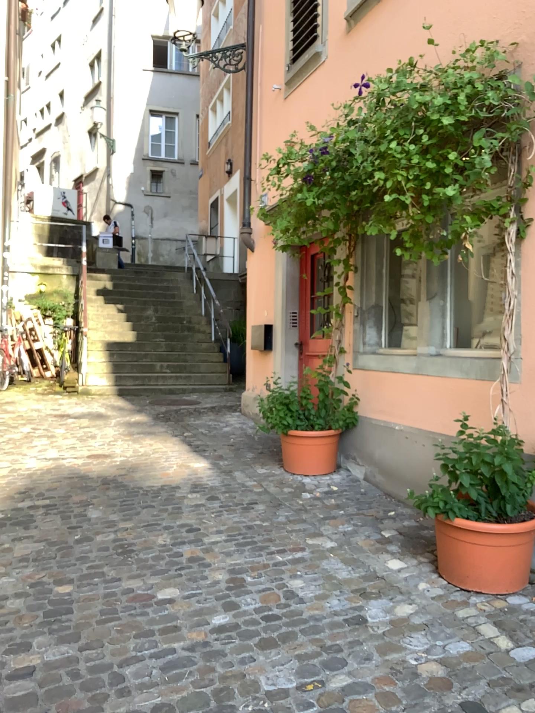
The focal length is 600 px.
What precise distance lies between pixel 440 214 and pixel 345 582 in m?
2.09

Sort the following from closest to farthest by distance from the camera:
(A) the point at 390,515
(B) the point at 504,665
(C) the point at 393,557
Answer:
(B) the point at 504,665
(C) the point at 393,557
(A) the point at 390,515

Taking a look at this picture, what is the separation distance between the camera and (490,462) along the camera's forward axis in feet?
8.89

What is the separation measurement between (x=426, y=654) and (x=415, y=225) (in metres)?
2.31

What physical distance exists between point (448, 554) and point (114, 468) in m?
2.73

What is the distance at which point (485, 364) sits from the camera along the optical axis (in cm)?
345

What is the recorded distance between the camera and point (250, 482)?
14.5 ft

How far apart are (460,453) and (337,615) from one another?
914 millimetres

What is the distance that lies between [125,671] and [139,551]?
1015mm

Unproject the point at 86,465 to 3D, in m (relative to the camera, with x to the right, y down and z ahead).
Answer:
(-1.44, 0.87, 4.72)

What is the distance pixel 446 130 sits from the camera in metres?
3.18

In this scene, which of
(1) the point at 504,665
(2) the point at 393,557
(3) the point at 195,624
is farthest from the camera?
(2) the point at 393,557

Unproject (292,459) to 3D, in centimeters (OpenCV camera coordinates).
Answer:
(19, 81, 462)

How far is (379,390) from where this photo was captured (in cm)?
448

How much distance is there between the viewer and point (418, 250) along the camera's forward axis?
3602mm

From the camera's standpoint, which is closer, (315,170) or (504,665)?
(504,665)

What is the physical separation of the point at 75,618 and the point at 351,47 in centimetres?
458

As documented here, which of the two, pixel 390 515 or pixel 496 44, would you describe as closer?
pixel 496 44

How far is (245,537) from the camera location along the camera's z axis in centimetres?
339

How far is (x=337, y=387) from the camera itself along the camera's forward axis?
4.63 metres

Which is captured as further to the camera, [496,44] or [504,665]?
[496,44]

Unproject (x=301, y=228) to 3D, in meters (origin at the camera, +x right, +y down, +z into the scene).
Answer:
(0.25, -0.97, 4.60)

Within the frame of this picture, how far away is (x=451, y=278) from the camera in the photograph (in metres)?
4.02
